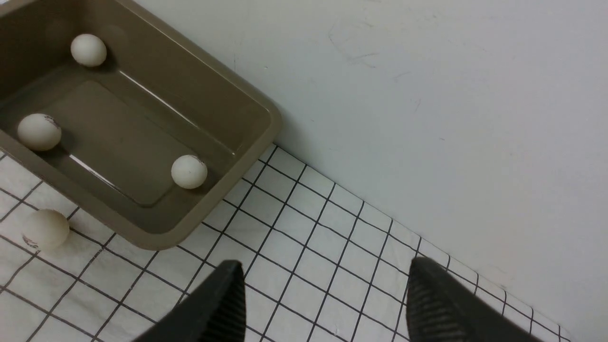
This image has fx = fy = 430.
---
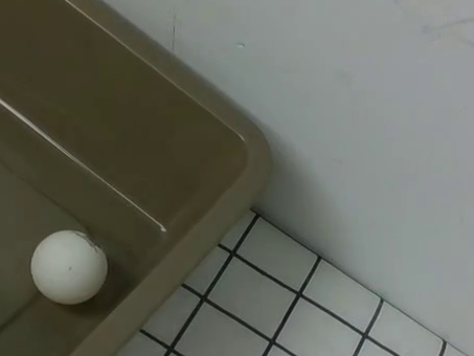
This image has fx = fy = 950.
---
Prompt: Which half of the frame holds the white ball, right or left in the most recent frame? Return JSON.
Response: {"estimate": "left"}

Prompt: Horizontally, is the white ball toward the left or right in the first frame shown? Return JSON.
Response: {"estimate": "left"}

